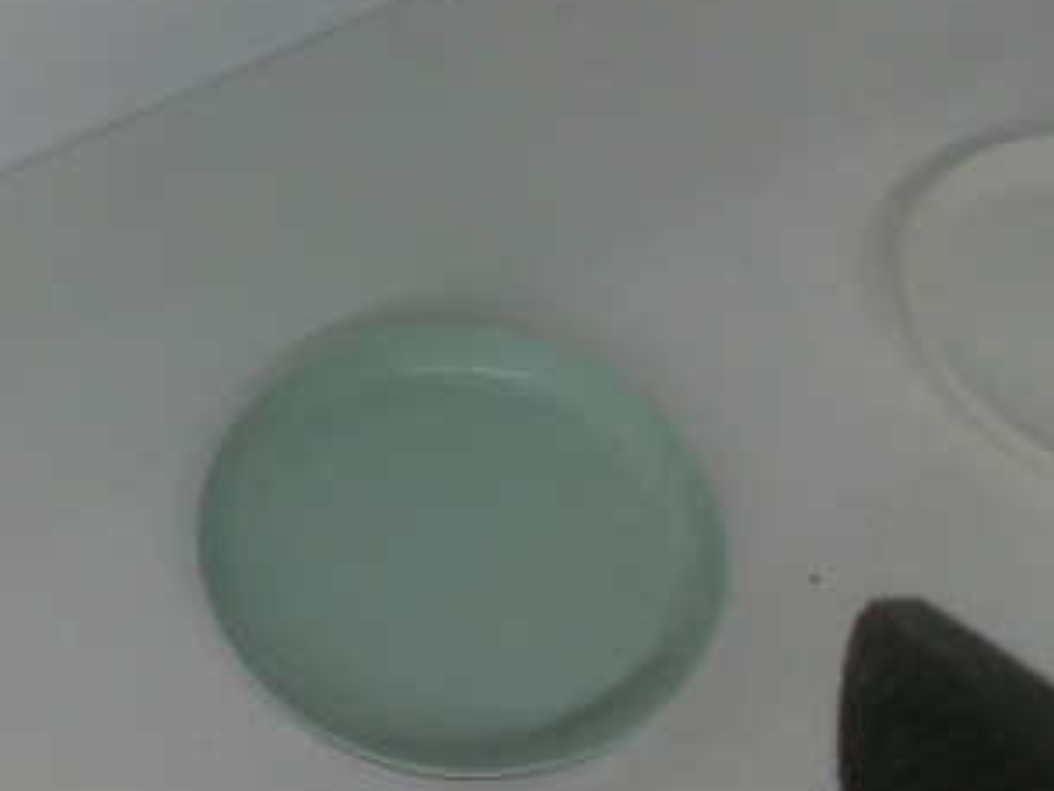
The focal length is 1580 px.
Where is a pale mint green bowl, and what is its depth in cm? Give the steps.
Position in the image: (456, 523)
Endpoints: (201, 551), (723, 551)
Apparent size = 723 - 201 = 522 px
Actual size ≈ 18.6 cm
Depth = focal length · actual size / apparent size = 1580 · 18.6 / 522 = 56.3 cm
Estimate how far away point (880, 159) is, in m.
0.689
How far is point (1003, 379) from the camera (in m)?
0.612
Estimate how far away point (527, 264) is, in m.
0.662
